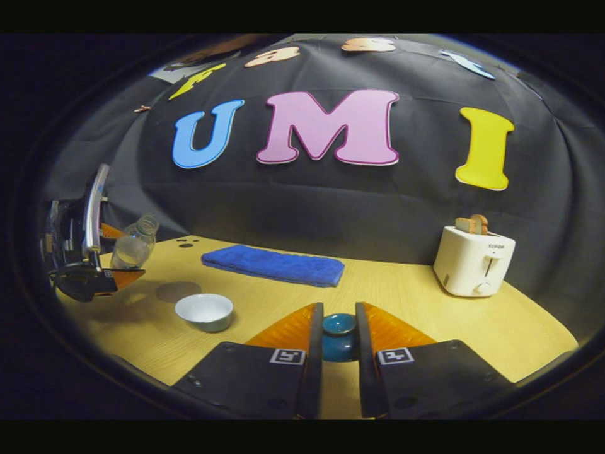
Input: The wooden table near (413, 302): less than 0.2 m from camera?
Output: no
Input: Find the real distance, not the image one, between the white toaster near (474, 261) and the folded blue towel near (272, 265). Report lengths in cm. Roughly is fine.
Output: Close to 43 cm.
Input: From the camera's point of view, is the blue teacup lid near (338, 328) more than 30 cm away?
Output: no
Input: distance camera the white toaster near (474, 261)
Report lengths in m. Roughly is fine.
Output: The camera is 0.25 m from the white toaster near (474, 261).
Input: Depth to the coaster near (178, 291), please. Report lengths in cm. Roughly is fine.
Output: Depth: 33 cm.
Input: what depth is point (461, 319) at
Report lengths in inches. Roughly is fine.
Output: Maybe 8 in.
